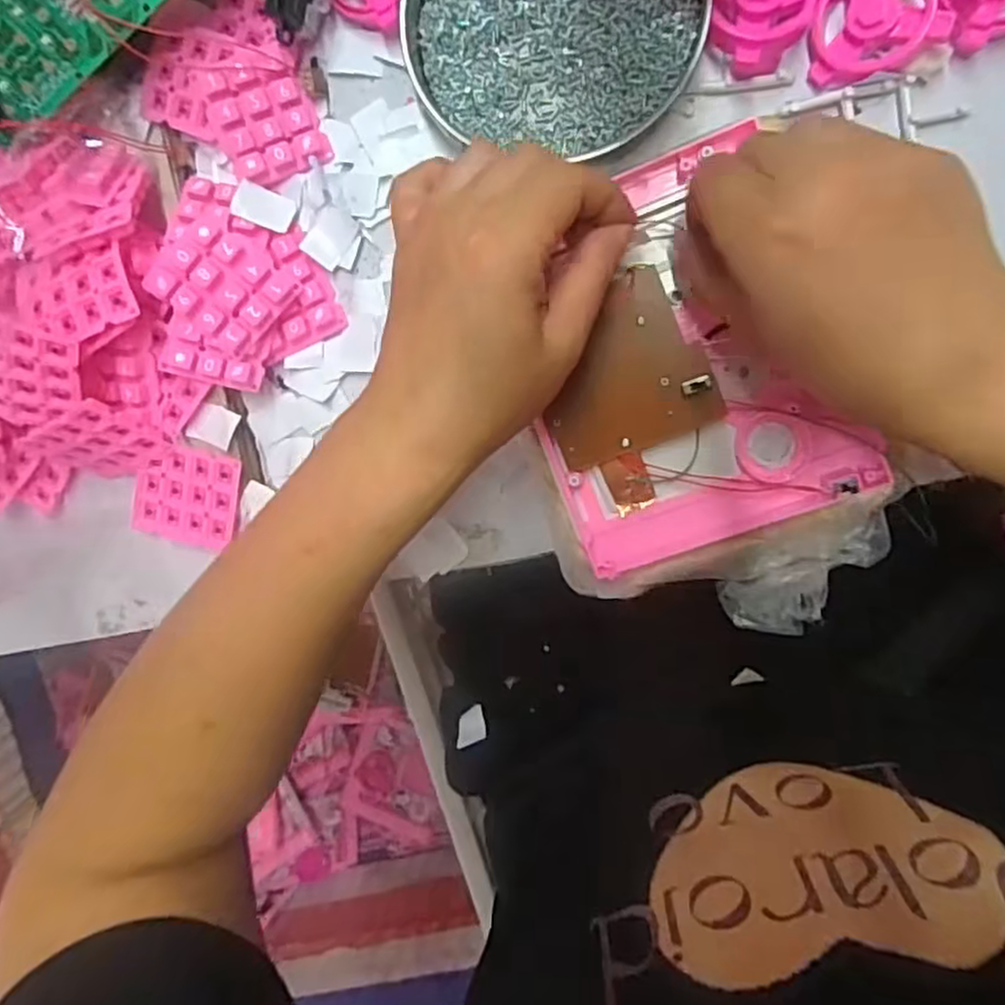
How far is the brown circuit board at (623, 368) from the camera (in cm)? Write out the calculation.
Edge pixels: (618, 274), (696, 432)
Actual size ~ 7.8 cm
Apparent size = sqrt((696 - 618)**2 + (432 - 274)**2) = 176 px
Focal length ~ 700 px
Depth = focal length * actual size / apparent size = 700 * 7.8 / 176 = 31.0 cm
